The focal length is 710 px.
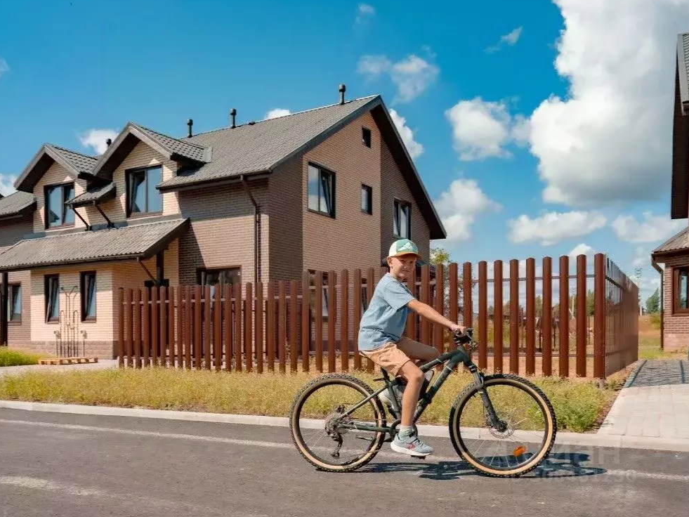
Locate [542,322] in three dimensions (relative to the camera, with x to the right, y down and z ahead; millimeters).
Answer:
(3011, 966, 10731)

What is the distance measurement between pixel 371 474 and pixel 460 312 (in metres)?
10.3

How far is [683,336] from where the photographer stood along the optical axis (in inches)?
983

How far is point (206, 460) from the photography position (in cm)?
604

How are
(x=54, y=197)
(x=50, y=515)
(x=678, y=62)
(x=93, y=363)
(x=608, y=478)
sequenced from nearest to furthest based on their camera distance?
(x=50, y=515)
(x=608, y=478)
(x=678, y=62)
(x=93, y=363)
(x=54, y=197)

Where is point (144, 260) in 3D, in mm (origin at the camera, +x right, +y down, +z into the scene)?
(-5741, 50, 20253)

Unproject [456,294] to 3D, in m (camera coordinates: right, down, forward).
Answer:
(1.77, 0.57, 11.16)

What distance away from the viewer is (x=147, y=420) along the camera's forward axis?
28.0 feet

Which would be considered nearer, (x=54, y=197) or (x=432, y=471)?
(x=432, y=471)

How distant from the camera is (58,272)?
2283cm

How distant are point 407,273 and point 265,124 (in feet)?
65.5

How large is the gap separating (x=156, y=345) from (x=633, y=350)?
463 inches

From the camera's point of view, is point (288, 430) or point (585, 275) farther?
point (585, 275)

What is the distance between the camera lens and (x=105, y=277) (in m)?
21.5

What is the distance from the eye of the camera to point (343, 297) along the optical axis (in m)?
12.4

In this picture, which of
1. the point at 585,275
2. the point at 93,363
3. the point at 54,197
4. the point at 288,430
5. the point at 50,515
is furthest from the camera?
the point at 54,197

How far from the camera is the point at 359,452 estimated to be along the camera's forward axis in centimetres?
572

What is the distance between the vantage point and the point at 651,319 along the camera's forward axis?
49.0 meters

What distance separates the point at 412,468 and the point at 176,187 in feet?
52.9

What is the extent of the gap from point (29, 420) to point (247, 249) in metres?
11.2

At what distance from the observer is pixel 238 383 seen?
1085 centimetres

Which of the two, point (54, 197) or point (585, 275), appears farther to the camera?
point (54, 197)

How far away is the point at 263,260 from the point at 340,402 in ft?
45.6
